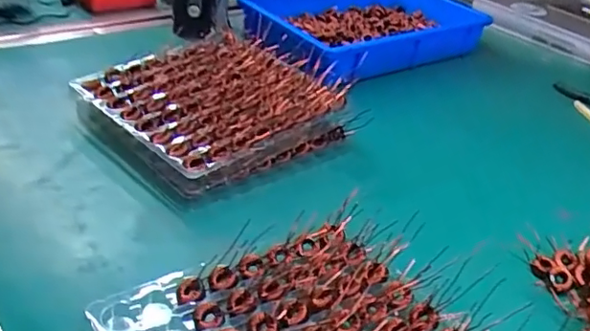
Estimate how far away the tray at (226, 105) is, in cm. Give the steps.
Opposite edges: (122, 159), (351, 83)
Physical size ≈ 32.9 cm
Apparent size = √((351 − 122)² + (159 − 83)²) = 241 px
Focal length ≈ 580 px
Depth = focal length × physical size ÷ apparent size = 580 × 32.9 ÷ 241 = 79.2 cm
